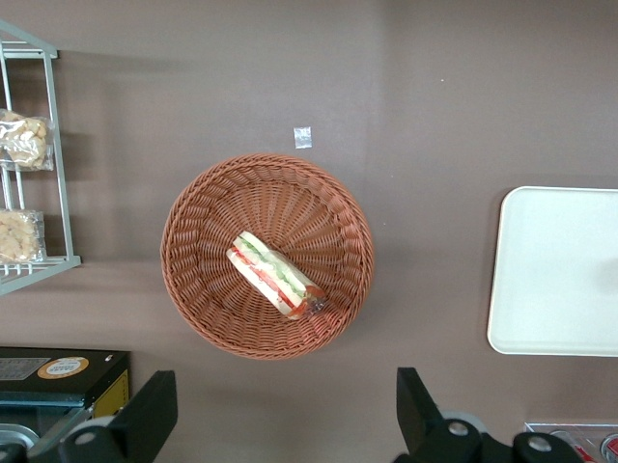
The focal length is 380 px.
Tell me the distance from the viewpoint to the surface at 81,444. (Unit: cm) 9.7 cm
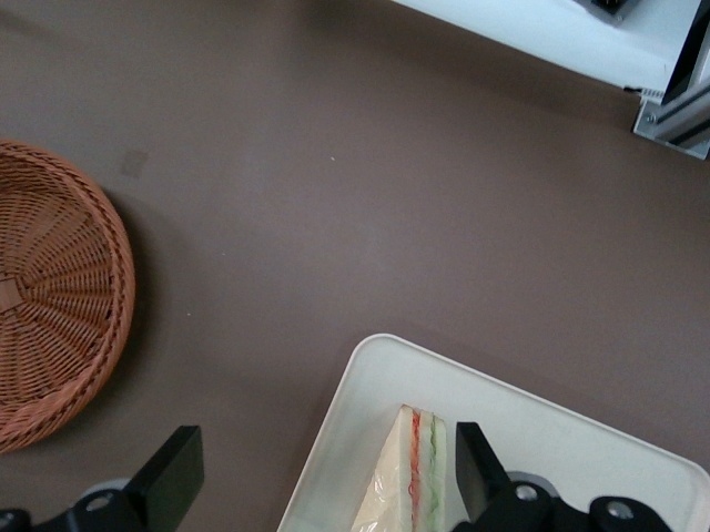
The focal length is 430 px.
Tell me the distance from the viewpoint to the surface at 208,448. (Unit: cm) 43.1 cm
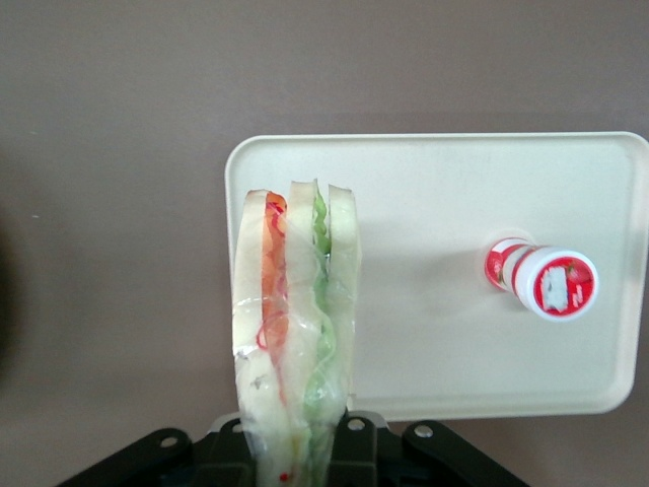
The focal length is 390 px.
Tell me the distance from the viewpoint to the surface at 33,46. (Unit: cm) 32.2 cm
